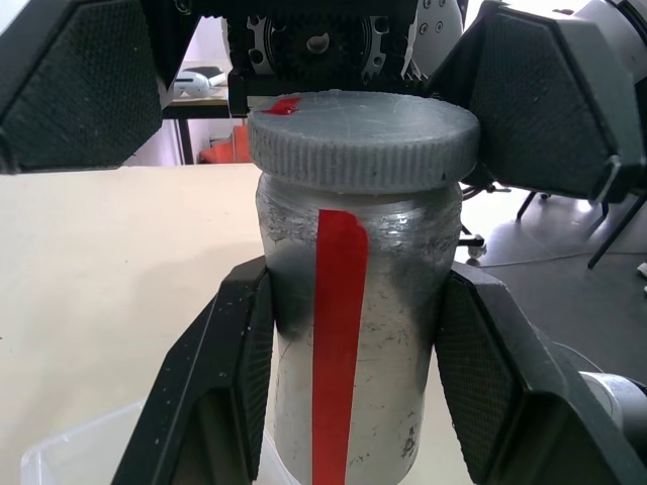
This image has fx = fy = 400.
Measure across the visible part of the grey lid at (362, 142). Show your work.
Real size ≈ 4.1 cm
Edge pixels: (250, 138), (477, 147)
Apparent size = √((477 − 250)² + (147 − 138)²) = 227 px
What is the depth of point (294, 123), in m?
0.070
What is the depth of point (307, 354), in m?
0.084
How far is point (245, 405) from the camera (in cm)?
6.4
